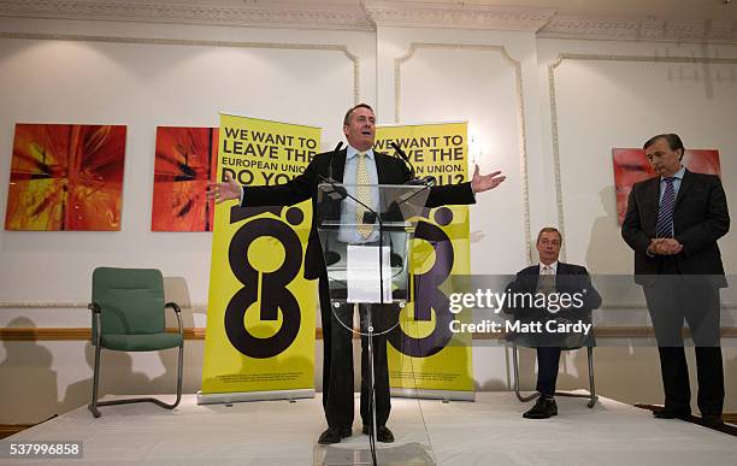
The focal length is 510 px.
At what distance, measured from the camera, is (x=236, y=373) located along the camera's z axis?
12.4ft

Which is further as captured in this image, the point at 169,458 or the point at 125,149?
the point at 125,149

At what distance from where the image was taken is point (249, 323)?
3.82 meters

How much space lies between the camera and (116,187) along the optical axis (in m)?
4.55

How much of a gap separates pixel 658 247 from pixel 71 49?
517 centimetres

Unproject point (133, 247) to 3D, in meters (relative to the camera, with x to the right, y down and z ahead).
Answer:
(-2.08, 0.13, 4.50)

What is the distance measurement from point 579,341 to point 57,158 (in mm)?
4623

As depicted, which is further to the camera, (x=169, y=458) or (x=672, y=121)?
(x=672, y=121)

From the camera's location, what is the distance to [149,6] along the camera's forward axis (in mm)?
4812

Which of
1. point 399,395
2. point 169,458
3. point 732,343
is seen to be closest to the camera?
point 169,458

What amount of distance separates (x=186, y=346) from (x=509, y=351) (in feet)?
9.40

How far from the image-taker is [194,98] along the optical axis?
15.6 ft

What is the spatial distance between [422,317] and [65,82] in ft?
12.7

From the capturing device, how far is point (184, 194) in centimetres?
457

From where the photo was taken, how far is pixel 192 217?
179 inches

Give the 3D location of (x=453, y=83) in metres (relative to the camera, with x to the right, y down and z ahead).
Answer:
(0.82, -1.45, 4.93)

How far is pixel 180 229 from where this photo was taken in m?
4.54

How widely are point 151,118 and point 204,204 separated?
0.96m

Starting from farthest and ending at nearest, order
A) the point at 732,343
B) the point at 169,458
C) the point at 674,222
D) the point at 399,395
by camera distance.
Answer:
the point at 732,343
the point at 399,395
the point at 674,222
the point at 169,458

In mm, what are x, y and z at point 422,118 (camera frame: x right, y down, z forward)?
(510, -1089, 4844)

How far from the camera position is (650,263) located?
332cm

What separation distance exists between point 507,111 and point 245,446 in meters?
3.79
